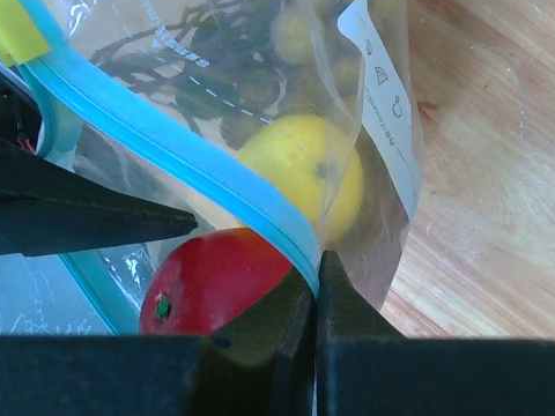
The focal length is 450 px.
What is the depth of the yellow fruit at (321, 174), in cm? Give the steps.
Physical size ~ 5.5 cm
Endpoints: (269, 125), (359, 210)
Size in pixels = sqrt((359 - 269)**2 + (210 - 125)**2) = 124 px
Depth = focal length * physical size / size in pixels = 450 * 5.5 / 124 = 20.0 cm
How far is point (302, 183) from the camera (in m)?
0.186
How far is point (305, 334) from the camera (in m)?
0.081
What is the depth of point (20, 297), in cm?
54.2
